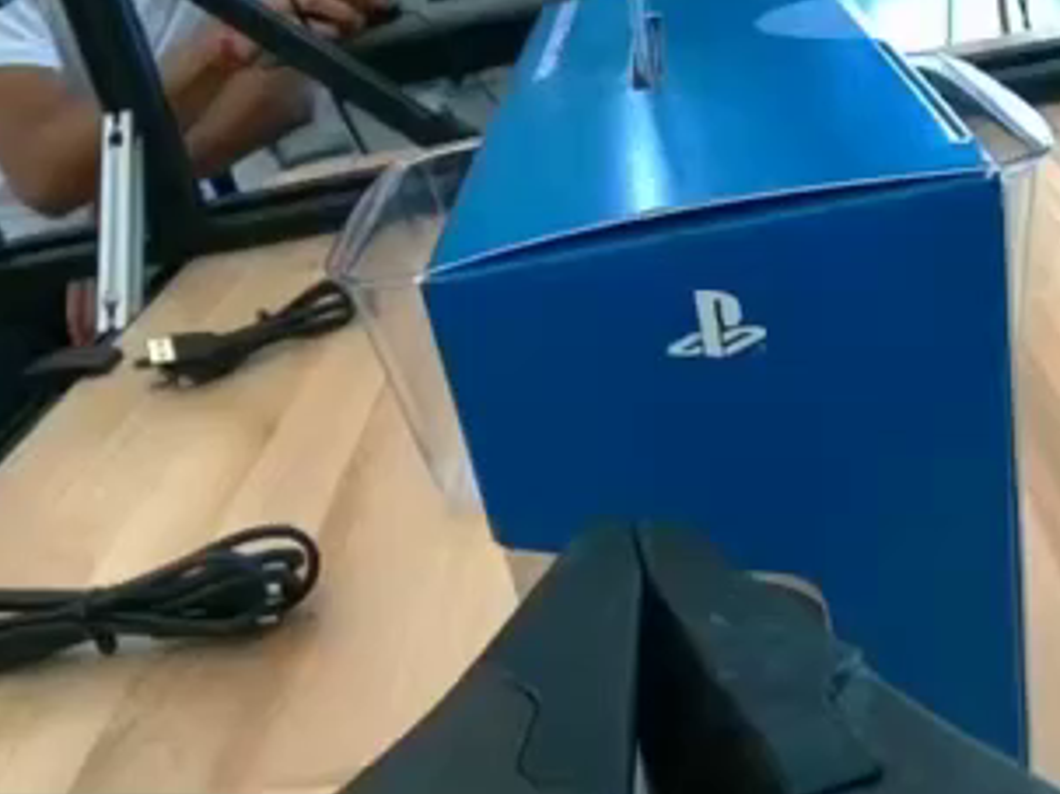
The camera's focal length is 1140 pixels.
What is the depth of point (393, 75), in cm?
107.8
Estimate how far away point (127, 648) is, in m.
0.387
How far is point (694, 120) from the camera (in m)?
0.151
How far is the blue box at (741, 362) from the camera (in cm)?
12.8
